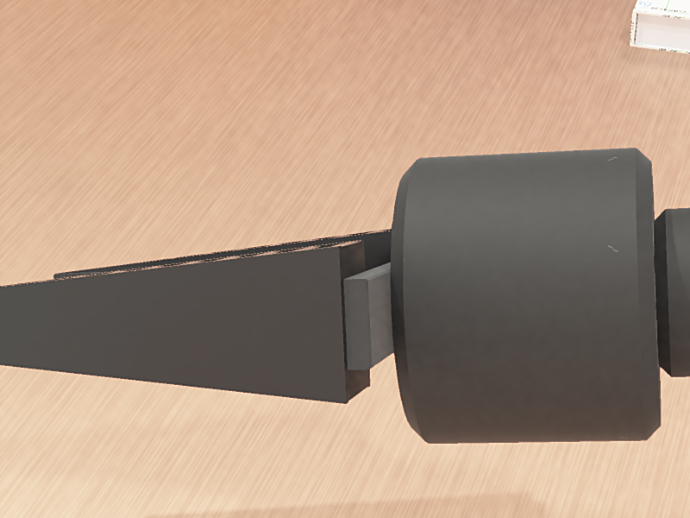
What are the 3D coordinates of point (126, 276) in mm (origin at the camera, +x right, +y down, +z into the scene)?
(-52, 4, 401)

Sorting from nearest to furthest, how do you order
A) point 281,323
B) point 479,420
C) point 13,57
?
point 281,323 → point 479,420 → point 13,57

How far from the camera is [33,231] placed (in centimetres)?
66.3

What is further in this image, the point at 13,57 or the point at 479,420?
the point at 13,57

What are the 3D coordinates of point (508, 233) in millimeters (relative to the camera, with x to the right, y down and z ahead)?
(39, -6, 400)

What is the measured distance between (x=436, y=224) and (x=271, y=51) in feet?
1.34

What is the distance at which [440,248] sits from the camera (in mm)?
402

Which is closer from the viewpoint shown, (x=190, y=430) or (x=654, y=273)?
(x=654, y=273)

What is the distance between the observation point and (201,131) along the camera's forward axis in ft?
2.40

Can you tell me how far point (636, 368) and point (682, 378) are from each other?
194 millimetres

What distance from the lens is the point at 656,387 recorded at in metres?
0.40

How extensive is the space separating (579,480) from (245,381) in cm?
18.3

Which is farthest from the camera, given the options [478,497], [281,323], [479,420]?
[478,497]

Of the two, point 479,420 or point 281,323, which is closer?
point 281,323

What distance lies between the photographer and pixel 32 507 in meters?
0.53

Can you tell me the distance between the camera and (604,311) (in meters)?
0.39

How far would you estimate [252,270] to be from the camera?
1.266ft

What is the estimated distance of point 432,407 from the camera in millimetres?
411

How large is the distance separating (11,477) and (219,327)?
17.5cm

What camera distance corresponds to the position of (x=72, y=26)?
2.696ft

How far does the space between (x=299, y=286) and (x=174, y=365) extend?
0.04m

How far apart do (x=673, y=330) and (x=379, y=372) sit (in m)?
0.19

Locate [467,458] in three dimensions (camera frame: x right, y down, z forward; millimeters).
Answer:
(40, 65, 546)
